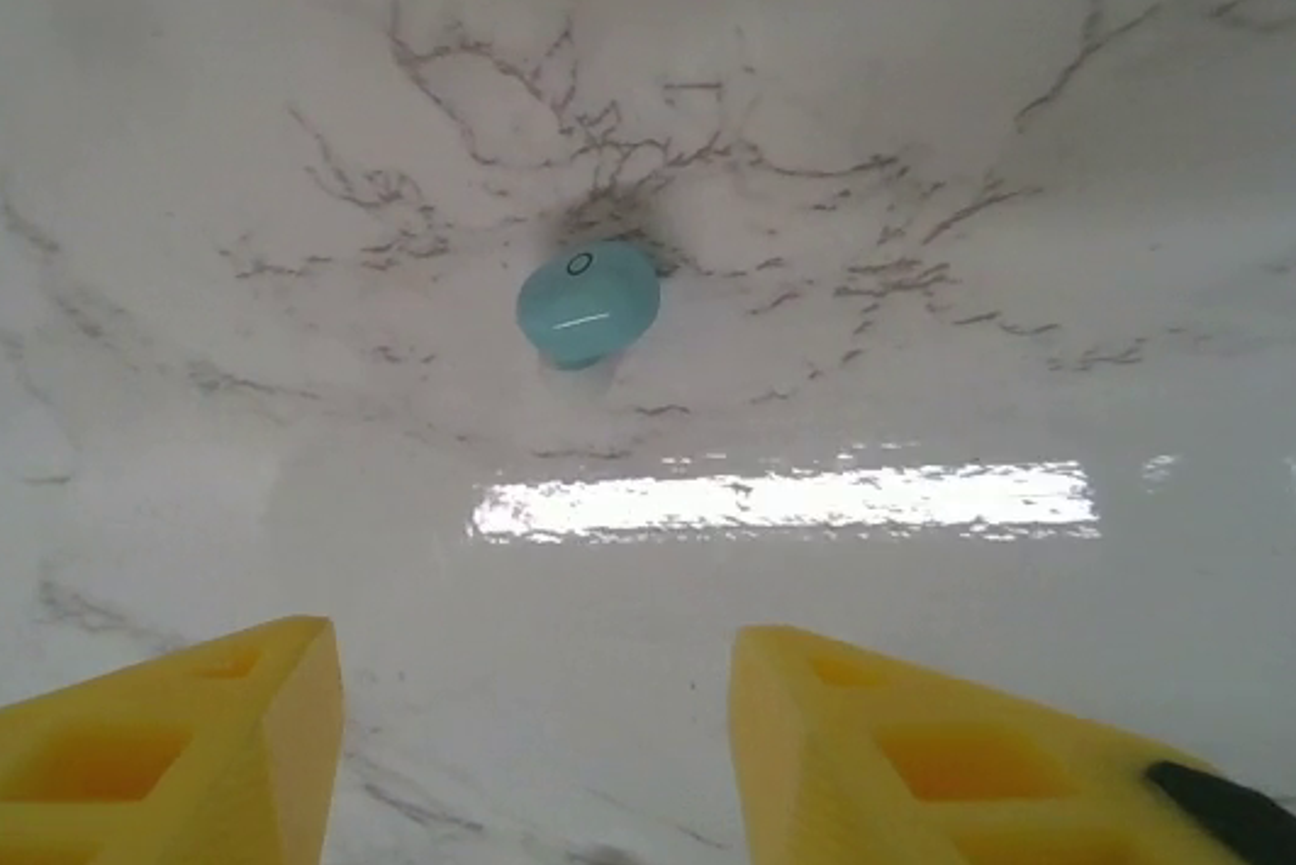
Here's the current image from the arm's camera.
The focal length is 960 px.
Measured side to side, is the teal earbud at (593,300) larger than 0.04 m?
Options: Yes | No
No
